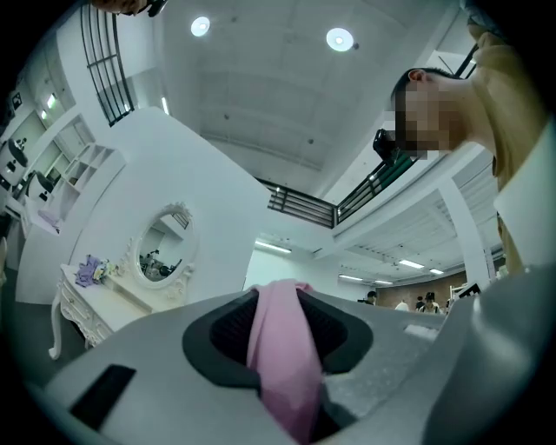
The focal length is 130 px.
Operator: Can you tell how far the spot at pixel (340, 247) is from the camera in m? Round it.
Robot: 2.9 metres
Operator: Find the depth of the spot at pixel (277, 154). Give it in m. Round it.
Robot: 5.3 metres
Operator: Range to the spot at pixel (196, 117) in m? Round it.
Robot: 4.2 metres
